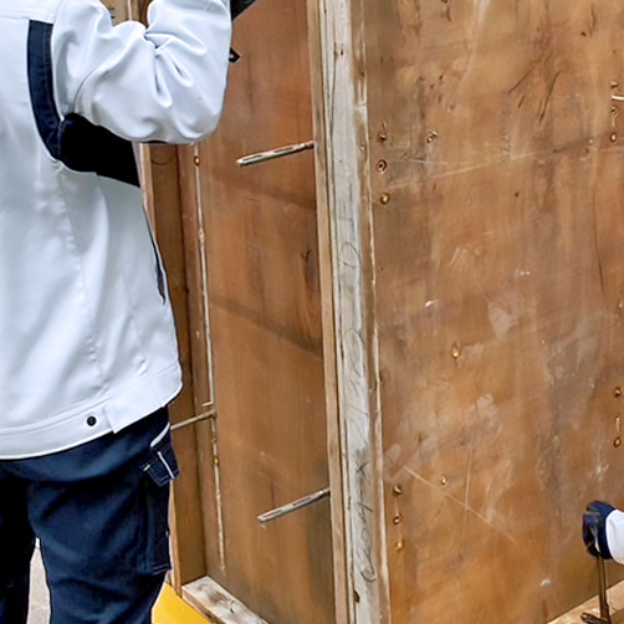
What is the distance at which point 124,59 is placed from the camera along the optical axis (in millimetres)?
2044

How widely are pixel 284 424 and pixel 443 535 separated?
1.32 feet

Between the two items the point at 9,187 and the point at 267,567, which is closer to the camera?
the point at 9,187

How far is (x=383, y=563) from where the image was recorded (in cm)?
261

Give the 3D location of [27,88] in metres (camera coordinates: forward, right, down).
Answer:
(2.08, -0.40, -0.32)

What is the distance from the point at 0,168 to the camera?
2.13m

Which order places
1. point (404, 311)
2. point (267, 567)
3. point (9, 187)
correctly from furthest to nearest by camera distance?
point (267, 567) > point (404, 311) > point (9, 187)

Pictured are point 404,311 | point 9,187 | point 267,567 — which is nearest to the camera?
point 9,187

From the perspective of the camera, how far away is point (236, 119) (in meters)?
2.80

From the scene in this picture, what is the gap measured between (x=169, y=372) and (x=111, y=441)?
0.15 meters

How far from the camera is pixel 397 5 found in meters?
2.41

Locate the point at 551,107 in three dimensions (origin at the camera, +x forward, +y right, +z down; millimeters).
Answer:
(2687, 451, -386)

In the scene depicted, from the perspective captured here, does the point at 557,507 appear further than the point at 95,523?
Yes

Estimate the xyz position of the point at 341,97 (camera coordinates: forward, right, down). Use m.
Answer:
(2.36, 0.05, -0.35)

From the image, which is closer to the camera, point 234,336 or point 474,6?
point 474,6

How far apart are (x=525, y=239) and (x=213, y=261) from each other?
68 cm

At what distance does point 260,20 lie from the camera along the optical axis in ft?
8.74

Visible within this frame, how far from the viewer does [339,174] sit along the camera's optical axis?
241cm

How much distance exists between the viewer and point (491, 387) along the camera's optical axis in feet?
8.95

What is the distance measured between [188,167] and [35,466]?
0.92 m

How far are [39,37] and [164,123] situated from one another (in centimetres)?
21

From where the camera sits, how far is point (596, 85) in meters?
2.76

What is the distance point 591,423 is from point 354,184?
0.86 meters
